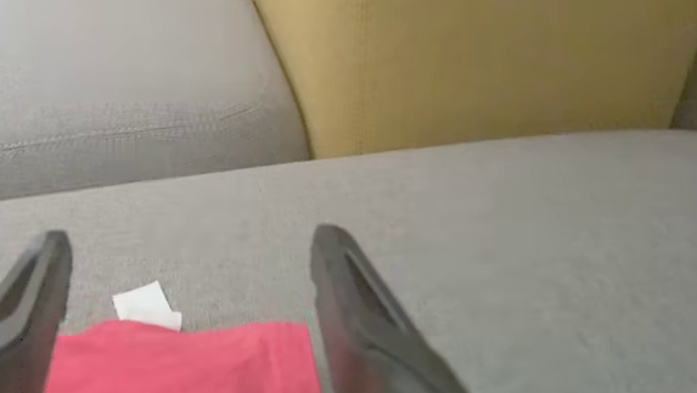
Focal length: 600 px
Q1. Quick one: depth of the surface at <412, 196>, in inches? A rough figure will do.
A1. 15 inches.

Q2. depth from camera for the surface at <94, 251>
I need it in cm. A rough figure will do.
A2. 32 centimeters.

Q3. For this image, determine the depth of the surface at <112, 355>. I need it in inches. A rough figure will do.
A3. 9 inches.

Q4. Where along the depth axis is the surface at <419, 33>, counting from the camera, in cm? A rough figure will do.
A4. 50 centimeters.

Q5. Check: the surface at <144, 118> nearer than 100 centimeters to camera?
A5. Yes.

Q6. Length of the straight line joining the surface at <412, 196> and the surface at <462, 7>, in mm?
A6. 180 millimeters.

